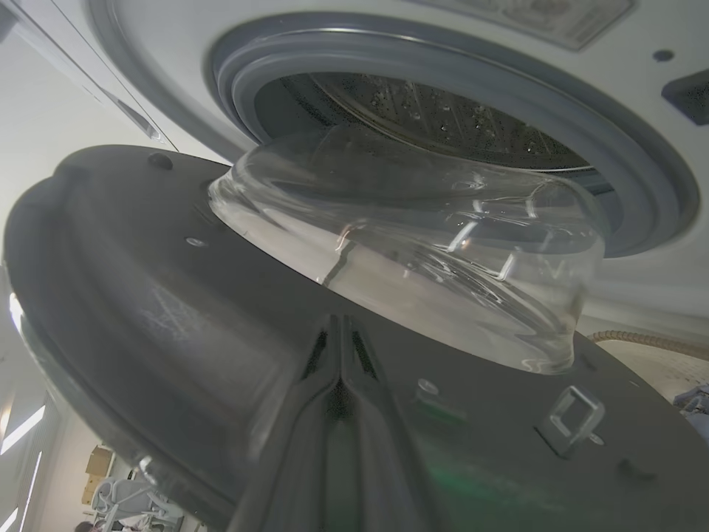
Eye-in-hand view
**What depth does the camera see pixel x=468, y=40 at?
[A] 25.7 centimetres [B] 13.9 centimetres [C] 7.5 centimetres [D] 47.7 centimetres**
B

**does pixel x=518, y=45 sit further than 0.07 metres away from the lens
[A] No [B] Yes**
B

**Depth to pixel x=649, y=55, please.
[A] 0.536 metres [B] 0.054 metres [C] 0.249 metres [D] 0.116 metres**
D

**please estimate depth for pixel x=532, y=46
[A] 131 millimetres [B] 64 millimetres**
A

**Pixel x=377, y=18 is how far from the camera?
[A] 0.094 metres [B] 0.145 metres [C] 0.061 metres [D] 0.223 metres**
B

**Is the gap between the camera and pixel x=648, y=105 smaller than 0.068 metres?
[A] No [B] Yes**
A

